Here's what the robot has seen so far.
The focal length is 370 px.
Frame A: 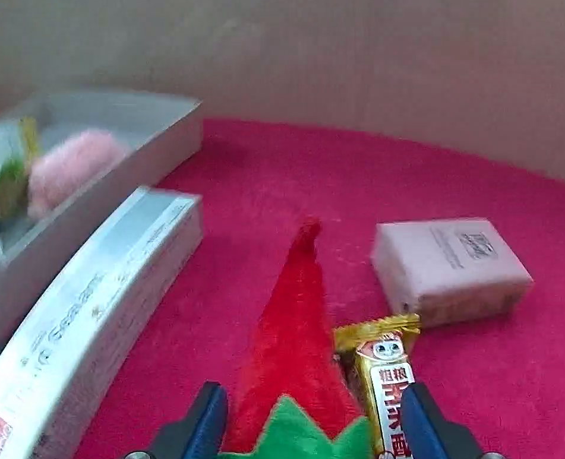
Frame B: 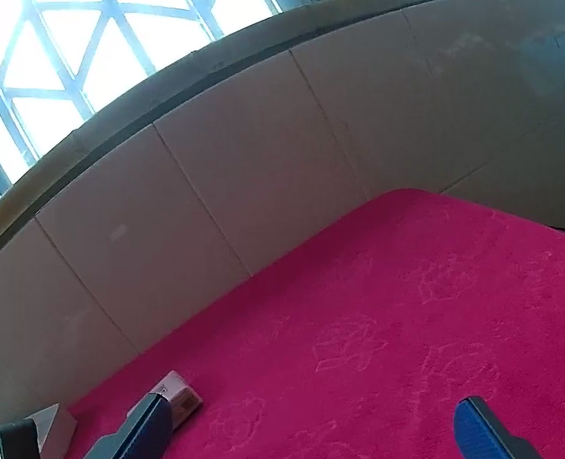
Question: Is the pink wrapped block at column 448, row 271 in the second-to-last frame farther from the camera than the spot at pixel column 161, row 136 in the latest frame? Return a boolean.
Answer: false

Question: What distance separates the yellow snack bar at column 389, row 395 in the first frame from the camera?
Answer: approximately 4.4 inches

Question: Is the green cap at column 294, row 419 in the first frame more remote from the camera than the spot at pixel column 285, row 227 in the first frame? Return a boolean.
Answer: false

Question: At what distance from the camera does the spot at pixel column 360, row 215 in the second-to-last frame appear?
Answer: approximately 8.8 inches

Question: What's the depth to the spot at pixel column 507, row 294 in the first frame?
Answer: approximately 6.0 inches

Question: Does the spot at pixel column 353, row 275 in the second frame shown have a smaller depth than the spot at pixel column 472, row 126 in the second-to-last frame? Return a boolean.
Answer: false

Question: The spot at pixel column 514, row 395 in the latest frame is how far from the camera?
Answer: approximately 6.6 inches

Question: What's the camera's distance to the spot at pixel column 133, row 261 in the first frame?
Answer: approximately 6.1 inches

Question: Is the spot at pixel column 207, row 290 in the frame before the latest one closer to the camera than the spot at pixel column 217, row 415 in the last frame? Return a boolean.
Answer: true

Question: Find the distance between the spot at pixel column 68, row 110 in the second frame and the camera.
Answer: approximately 23.0 inches

